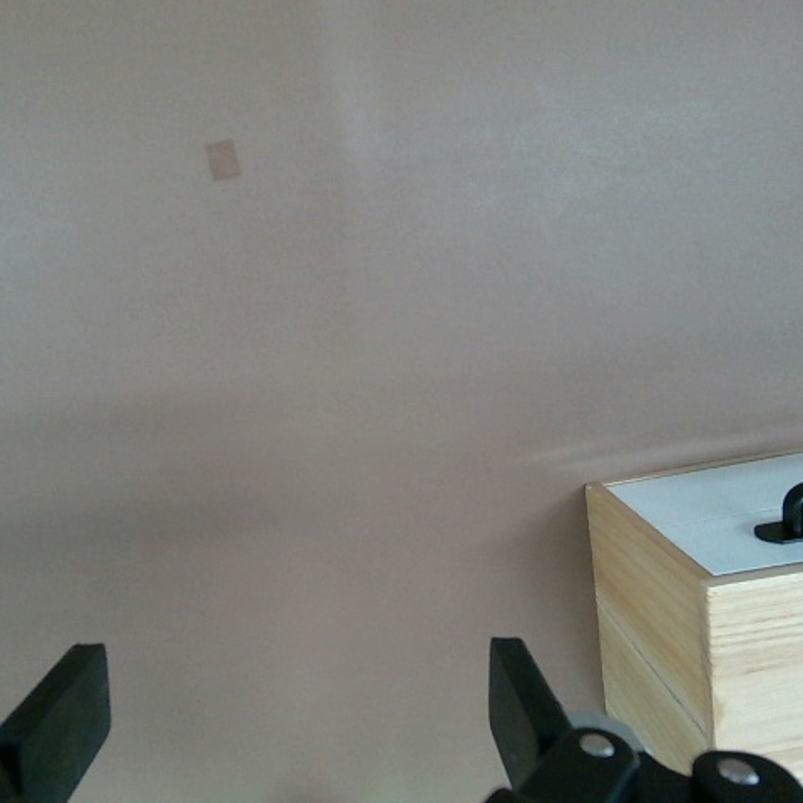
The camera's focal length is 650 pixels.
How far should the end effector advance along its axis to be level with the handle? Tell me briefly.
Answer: Close to 263 millimeters.
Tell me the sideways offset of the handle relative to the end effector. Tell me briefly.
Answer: 311 millimeters to the right, more or less.
